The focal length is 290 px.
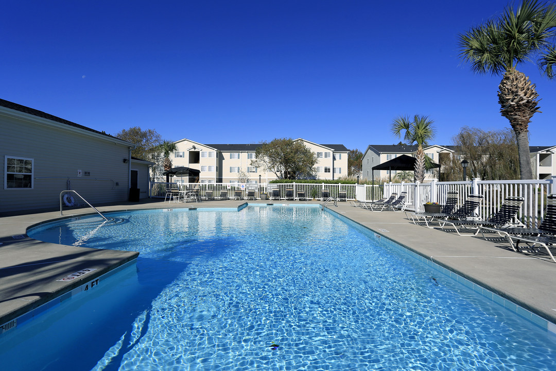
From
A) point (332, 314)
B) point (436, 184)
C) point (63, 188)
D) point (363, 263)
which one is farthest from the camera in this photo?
point (63, 188)

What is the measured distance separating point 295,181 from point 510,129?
17.1m

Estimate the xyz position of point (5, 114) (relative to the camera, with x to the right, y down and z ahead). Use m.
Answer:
(-8.96, -2.33, 9.56)

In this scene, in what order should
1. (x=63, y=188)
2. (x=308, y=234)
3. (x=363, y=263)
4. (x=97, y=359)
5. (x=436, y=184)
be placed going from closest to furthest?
(x=97, y=359)
(x=363, y=263)
(x=308, y=234)
(x=436, y=184)
(x=63, y=188)

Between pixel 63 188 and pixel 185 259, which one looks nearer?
pixel 185 259

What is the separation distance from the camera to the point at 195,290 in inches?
150

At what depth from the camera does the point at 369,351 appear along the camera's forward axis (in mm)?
2473

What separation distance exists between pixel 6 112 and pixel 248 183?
44.9 feet

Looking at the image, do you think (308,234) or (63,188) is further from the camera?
(63,188)

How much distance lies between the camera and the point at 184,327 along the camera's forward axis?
9.39 feet

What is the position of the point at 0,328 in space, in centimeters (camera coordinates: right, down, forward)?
(-210, 108, 219)

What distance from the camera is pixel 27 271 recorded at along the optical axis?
333cm

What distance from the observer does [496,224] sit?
5.95m

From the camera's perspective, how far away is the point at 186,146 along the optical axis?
132 ft

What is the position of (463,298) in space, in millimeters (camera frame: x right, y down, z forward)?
(2154, 1315, 3381)

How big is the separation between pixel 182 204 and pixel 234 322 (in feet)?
43.0

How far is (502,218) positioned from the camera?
596 centimetres

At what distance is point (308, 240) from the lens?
23.4ft

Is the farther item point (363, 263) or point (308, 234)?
point (308, 234)

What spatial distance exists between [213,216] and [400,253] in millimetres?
8148

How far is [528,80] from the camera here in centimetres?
897

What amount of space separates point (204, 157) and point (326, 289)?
38.2m

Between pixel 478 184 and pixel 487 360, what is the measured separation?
6961 mm
